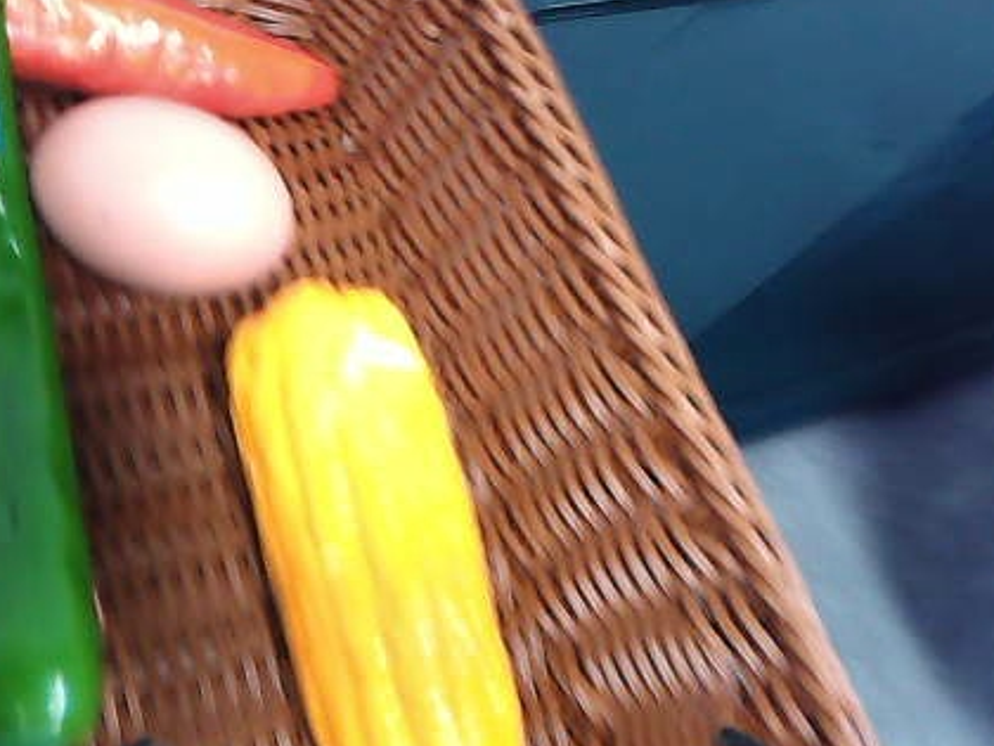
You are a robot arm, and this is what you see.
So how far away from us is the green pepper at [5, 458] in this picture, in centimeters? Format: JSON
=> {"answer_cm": 22.3}
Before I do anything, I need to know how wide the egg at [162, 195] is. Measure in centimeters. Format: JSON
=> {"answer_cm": 5.8}
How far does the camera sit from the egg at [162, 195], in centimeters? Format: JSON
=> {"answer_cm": 24.2}
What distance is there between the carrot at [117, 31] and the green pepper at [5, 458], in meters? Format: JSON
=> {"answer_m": 0.107}
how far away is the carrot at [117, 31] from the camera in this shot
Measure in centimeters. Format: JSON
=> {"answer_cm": 25.4}
